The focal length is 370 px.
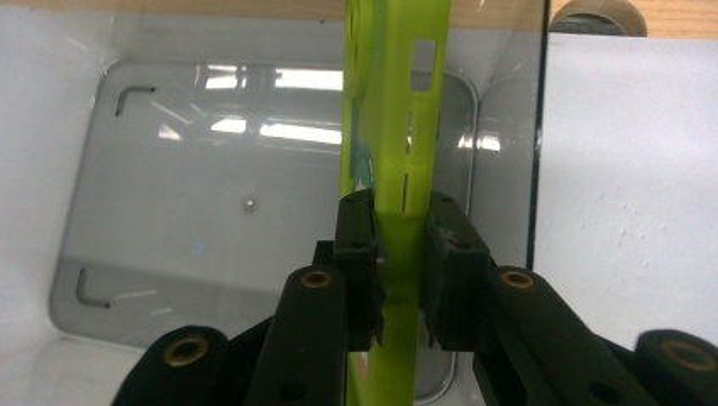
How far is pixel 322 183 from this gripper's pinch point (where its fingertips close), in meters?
0.087

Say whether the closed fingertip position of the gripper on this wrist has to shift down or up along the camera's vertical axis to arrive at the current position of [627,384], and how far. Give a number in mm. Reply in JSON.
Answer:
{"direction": "down", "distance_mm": 16}

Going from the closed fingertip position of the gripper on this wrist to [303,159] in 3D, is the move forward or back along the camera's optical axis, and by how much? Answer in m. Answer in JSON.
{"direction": "forward", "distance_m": 0.085}

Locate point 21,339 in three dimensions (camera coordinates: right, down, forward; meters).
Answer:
(-0.191, 0.078, 0.208)

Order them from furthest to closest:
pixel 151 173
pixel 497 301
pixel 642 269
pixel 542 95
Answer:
1. pixel 151 173
2. pixel 642 269
3. pixel 542 95
4. pixel 497 301

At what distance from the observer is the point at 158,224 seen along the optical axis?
0.671ft

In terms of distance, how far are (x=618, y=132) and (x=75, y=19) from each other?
323mm

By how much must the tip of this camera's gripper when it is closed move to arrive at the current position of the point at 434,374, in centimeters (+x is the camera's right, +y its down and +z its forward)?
(2.7, 7.4, 5.9)

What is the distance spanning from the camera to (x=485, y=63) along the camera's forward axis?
0.189 m

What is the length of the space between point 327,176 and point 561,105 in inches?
4.81

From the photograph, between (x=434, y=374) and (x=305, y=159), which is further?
(x=305, y=159)

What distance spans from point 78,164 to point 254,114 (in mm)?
113

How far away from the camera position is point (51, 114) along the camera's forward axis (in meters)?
0.227

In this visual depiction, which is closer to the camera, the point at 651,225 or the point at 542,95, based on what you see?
the point at 542,95

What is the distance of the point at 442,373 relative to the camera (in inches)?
6.72

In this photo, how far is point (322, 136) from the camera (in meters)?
0.196

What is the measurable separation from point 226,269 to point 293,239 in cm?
4.0

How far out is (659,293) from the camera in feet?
0.534

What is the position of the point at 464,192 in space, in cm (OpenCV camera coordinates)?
(5.3, -0.5, 18.2)

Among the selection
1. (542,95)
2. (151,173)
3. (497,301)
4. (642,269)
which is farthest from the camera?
(151,173)

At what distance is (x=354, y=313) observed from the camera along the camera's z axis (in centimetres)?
7.5

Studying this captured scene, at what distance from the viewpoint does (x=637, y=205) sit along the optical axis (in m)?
0.169

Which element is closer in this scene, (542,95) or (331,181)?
(542,95)

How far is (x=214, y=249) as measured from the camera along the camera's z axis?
19.8 cm

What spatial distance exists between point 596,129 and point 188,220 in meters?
0.215

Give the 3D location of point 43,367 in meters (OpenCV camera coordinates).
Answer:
(-0.175, 0.092, 0.203)

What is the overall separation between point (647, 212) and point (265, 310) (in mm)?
189
